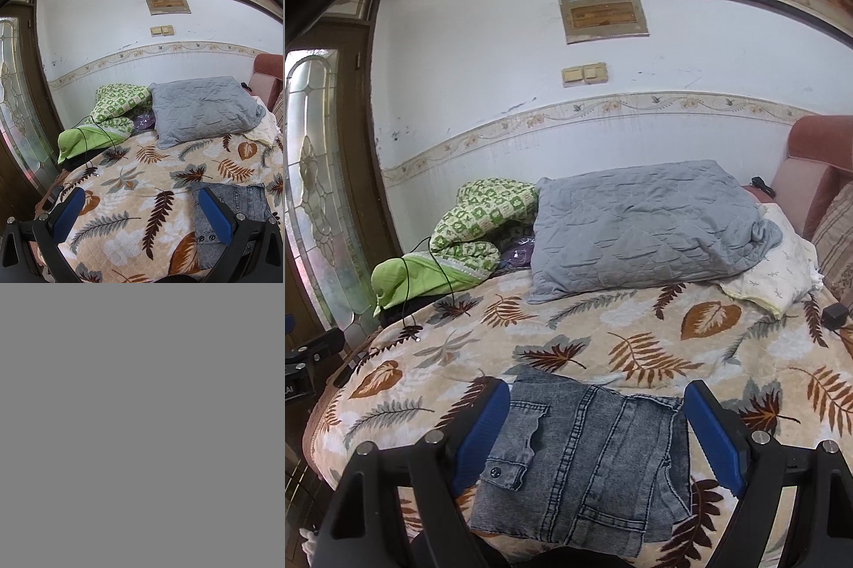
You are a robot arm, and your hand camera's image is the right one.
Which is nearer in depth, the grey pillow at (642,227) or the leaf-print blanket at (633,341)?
the leaf-print blanket
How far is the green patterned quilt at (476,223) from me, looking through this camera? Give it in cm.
approx. 77.3cm
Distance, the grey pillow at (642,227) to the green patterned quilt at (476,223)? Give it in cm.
approx. 48.5cm
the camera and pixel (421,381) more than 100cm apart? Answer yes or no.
no
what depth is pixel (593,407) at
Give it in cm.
approx. 29.3cm
